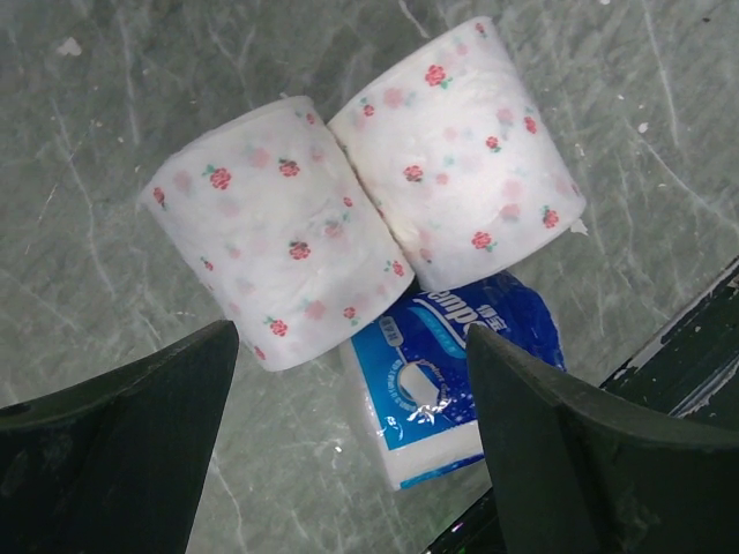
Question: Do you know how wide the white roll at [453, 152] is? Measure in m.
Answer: 0.097 metres

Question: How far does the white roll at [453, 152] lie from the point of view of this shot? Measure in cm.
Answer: 22.0 centimetres

